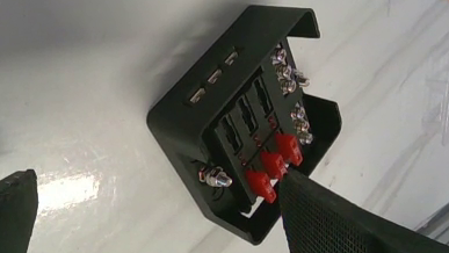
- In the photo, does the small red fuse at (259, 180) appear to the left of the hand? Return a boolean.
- false
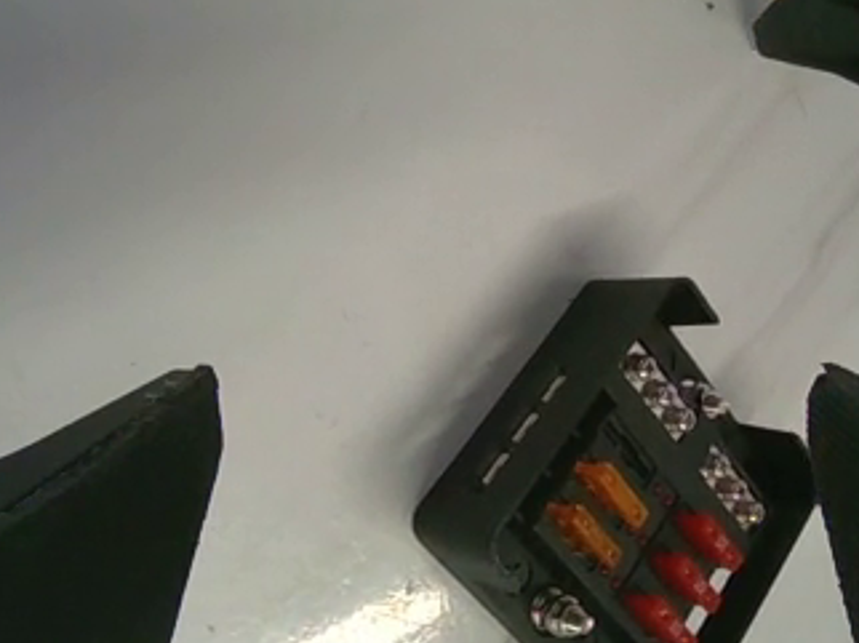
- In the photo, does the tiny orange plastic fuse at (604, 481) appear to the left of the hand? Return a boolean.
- false
